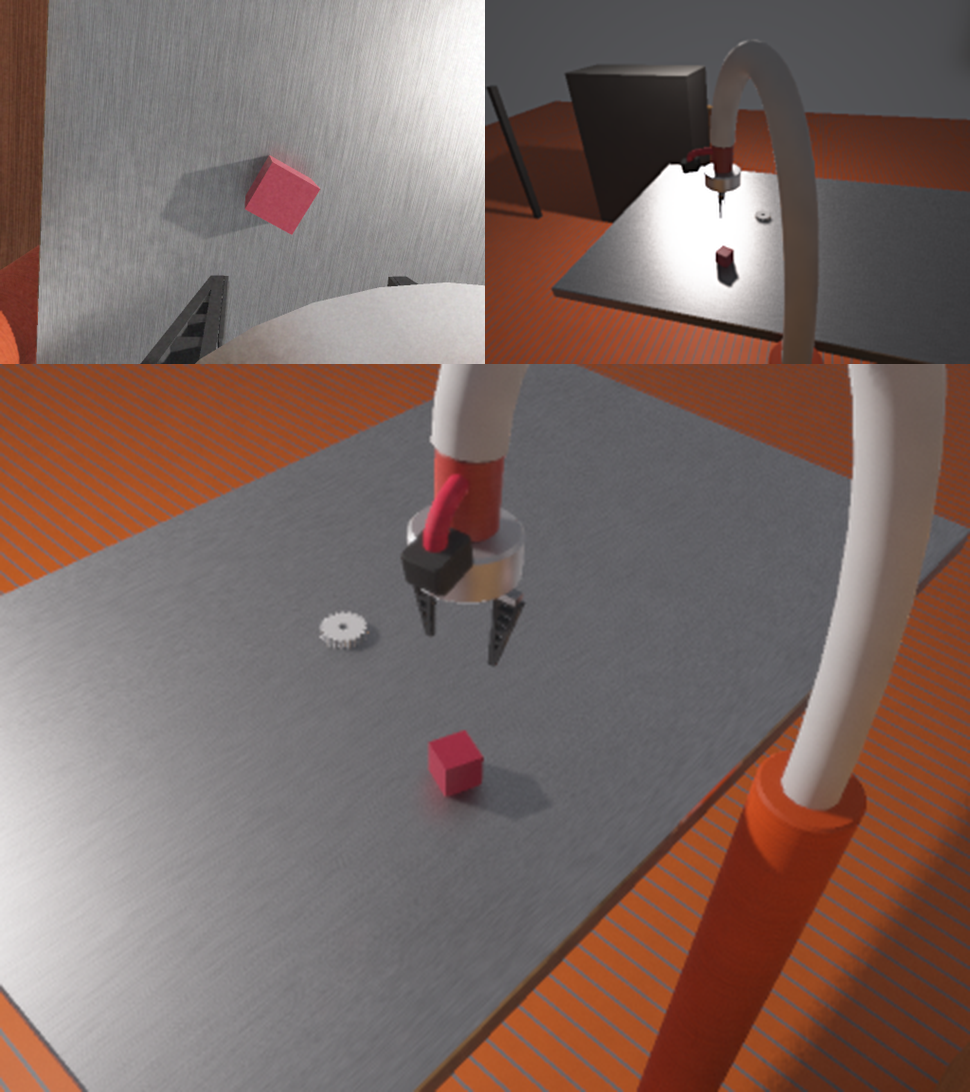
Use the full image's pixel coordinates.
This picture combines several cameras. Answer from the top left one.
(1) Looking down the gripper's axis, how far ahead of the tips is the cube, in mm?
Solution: 109
